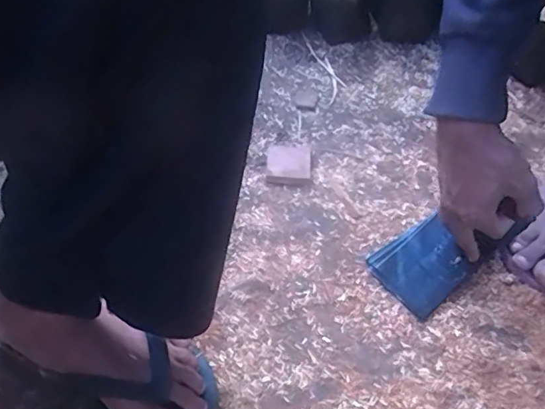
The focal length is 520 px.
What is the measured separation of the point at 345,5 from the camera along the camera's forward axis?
88.7 cm

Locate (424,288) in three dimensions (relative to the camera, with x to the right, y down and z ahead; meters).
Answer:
(0.166, 0.091, 0.565)

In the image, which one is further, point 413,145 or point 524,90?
point 524,90

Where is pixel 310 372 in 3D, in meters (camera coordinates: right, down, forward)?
(0.038, 0.168, 0.519)

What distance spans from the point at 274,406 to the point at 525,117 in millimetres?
567

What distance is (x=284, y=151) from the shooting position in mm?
693

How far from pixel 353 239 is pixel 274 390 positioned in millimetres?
201

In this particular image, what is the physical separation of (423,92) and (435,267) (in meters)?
0.335

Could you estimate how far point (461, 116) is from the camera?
459mm

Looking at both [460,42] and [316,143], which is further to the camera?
[316,143]

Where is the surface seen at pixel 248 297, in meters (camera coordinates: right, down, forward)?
(-0.025, 0.101, 0.563)

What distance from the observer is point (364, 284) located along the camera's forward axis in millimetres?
580

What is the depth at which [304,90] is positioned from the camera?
0.794 metres

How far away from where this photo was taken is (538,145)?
73.6cm

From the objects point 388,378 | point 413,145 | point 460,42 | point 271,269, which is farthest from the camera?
point 413,145

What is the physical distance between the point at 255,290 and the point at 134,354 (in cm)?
15.0

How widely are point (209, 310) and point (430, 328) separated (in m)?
0.251

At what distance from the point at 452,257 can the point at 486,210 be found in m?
0.130

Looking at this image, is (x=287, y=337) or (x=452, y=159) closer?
(x=452, y=159)

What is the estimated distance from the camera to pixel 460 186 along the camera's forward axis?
0.474 m

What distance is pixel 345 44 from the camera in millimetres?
862

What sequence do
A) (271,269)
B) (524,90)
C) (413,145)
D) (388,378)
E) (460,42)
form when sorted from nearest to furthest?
(460,42)
(388,378)
(271,269)
(413,145)
(524,90)

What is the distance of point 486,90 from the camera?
17.77 inches
